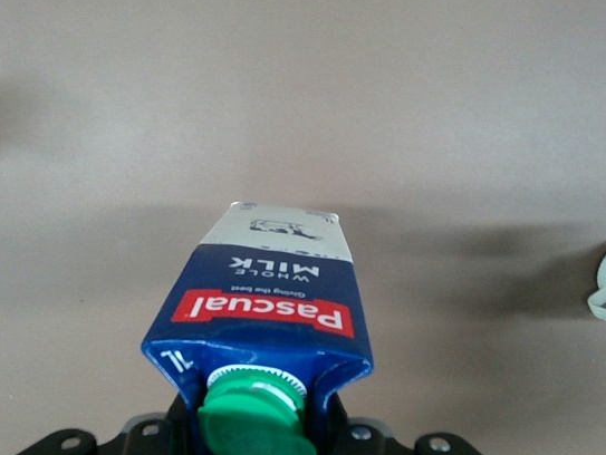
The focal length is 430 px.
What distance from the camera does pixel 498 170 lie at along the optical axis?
0.50m

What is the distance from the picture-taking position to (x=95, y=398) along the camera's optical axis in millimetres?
513

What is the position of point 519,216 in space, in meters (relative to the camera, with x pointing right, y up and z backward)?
(0.249, 0.012, -0.506)

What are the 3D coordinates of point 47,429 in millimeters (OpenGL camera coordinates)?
(-321, -254, -516)

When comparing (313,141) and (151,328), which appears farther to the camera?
(313,141)

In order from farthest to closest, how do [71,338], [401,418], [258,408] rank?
1. [401,418]
2. [71,338]
3. [258,408]

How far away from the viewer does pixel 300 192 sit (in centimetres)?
49.0

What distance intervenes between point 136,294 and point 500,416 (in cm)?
47.6

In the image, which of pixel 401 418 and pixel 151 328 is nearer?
pixel 151 328

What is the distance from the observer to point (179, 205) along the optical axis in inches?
19.10

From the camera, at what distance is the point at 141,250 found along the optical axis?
0.49 m

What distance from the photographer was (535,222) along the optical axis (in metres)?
0.51

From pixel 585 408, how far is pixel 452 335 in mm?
206

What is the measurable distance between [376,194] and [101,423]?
439mm

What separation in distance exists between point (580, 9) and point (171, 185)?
18.86 inches

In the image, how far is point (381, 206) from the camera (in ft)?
1.63

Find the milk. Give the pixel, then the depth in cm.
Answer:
(262, 322), 12.9 cm

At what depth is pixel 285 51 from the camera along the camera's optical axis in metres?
0.47
